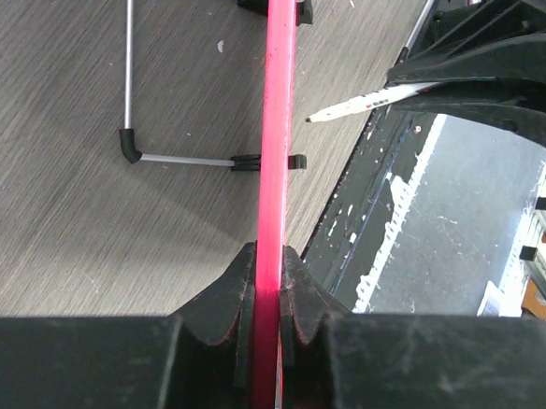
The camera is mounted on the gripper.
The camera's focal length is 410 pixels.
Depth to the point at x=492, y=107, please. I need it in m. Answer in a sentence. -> Along the camera's viewing axis, the point at x=492, y=107 is 0.213 meters out.
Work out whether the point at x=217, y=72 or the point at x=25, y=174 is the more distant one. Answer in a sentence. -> Of the point at x=217, y=72 and the point at x=25, y=174, the one farther from the camera is the point at x=217, y=72.
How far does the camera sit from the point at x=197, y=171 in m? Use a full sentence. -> The camera's distance to the point at x=197, y=171 comes out to 0.343 meters.
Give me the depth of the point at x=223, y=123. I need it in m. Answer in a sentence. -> Judging by eye, the point at x=223, y=123 is 0.356 meters from the camera.
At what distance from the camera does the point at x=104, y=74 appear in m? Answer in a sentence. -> In camera coordinates, the point at x=104, y=74 has a depth of 0.291 meters.
